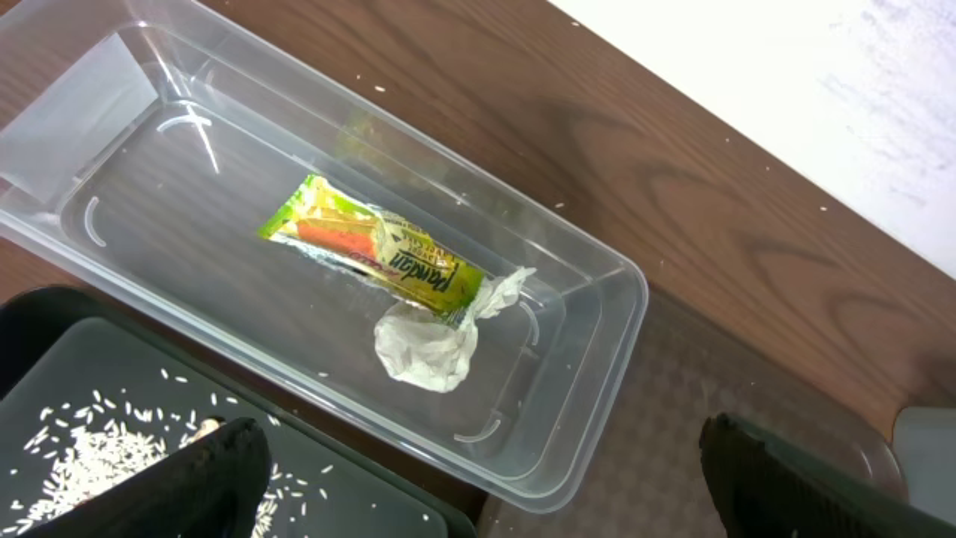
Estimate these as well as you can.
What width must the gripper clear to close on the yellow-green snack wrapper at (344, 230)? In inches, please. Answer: roughly 1.7 in
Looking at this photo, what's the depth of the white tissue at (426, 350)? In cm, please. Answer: roughly 28.6 cm
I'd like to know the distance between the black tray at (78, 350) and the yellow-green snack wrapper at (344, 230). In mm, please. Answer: roughly 159 mm
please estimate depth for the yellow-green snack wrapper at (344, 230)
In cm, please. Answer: roughly 30.1 cm
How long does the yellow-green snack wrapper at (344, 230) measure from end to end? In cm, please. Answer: roughly 13.4 cm
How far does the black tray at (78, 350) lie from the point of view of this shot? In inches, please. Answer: roughly 10.5 in
